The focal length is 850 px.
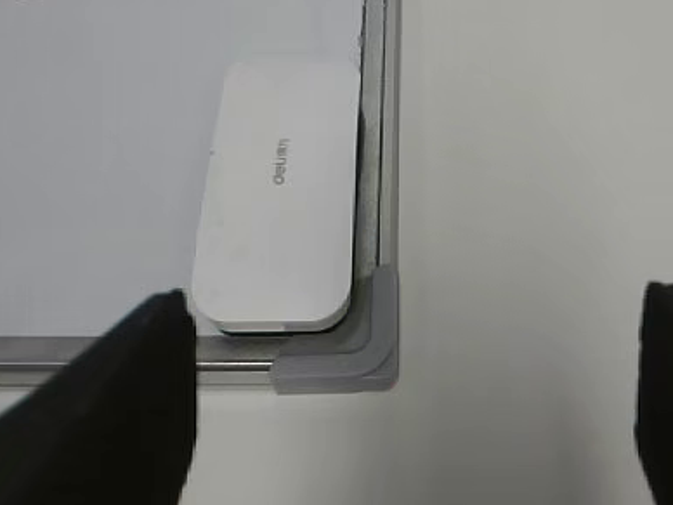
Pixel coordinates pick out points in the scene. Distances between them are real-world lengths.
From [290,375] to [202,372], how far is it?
0.118ft

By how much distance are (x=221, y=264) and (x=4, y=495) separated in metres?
0.27

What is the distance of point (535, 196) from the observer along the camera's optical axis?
373 millimetres

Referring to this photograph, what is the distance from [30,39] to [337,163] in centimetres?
18.3

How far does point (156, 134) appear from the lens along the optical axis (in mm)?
401

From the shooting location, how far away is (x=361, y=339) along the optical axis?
335mm

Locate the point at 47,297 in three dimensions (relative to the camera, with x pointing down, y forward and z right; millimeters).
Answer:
(17, 364, -116)

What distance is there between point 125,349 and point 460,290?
26.3cm

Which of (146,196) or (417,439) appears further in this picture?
(146,196)

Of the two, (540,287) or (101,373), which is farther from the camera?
(540,287)

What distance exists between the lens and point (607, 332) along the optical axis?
33.9 cm

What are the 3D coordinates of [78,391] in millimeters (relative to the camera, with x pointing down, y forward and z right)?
(14, 95, -27)

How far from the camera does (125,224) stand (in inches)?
14.90

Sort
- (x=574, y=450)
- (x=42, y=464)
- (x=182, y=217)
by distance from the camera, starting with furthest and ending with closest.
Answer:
(x=182, y=217) → (x=574, y=450) → (x=42, y=464)

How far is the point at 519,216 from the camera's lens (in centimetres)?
36.9

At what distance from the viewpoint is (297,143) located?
0.38 meters

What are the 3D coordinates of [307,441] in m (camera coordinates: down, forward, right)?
(0.070, 0.330, -0.010)

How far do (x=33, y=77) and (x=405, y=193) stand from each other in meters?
0.19

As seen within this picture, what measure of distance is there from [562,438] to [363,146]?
151mm

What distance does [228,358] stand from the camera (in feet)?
1.10

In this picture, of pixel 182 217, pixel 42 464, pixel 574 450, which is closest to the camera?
pixel 42 464

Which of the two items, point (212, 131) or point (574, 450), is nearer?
point (574, 450)

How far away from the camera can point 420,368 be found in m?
0.34
